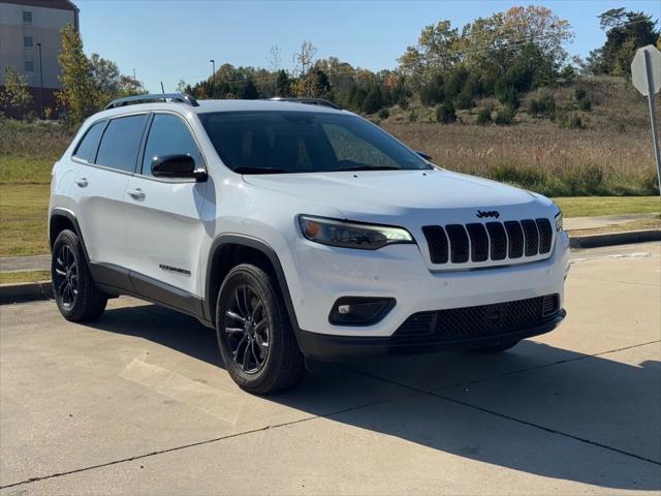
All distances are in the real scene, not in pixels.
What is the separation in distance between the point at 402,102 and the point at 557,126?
59.4 feet

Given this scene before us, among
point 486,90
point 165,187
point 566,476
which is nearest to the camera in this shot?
point 566,476

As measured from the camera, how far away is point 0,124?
58688mm

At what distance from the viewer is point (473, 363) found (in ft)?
19.2

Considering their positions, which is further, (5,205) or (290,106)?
(5,205)

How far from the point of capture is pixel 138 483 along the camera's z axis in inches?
151

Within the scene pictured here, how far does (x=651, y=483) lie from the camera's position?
380 centimetres

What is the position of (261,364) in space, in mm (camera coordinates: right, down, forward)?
(-416, 703, 4984)

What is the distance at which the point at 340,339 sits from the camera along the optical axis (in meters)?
4.49

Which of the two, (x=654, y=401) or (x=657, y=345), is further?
(x=657, y=345)

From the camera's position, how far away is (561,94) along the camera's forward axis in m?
73.7

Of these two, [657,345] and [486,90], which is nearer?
[657,345]

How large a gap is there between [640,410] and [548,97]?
65072mm

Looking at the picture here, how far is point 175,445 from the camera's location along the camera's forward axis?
14.1 feet

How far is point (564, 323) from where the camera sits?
7086 millimetres

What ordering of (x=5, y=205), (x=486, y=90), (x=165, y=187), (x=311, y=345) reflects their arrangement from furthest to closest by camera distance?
(x=486, y=90), (x=5, y=205), (x=165, y=187), (x=311, y=345)

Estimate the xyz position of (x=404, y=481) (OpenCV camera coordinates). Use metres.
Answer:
(0.34, 1.08, 3.82)

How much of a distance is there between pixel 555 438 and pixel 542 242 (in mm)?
1225

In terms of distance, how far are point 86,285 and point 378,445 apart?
363 cm

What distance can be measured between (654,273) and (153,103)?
6429mm

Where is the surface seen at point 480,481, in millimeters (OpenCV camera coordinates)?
(696, 1078, 3814)

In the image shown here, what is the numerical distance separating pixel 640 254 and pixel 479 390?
7437 millimetres

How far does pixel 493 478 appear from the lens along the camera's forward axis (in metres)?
3.84
